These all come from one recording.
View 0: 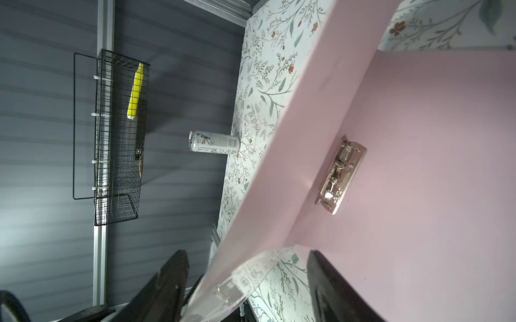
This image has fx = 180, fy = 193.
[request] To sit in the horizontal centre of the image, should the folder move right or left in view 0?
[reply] left
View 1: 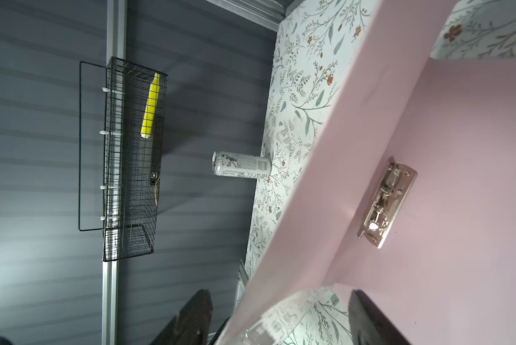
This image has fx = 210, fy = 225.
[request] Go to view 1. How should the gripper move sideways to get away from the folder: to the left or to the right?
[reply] left
